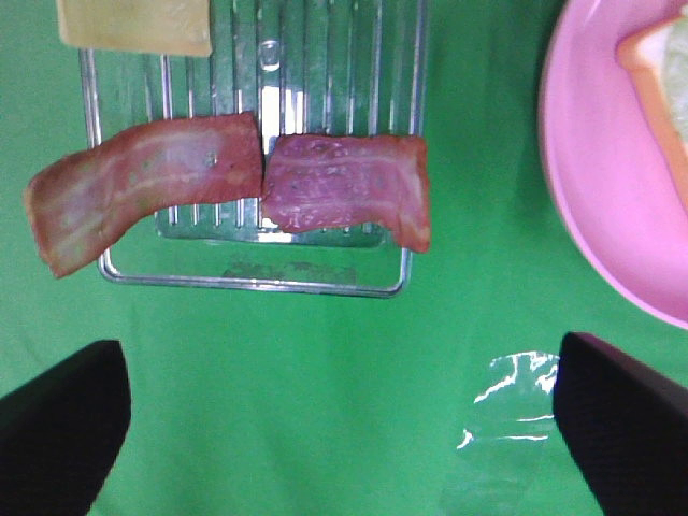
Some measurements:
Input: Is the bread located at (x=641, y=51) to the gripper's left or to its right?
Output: right
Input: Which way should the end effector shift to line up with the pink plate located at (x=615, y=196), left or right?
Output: right
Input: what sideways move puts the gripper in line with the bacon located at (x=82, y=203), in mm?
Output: left 99 mm
